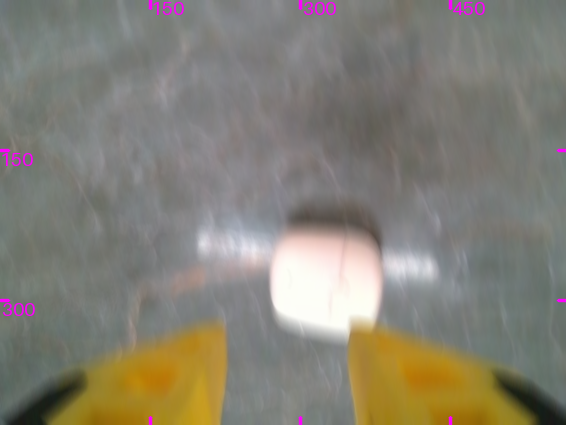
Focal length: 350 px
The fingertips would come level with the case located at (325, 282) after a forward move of 1.4 inches.
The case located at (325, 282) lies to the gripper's right.
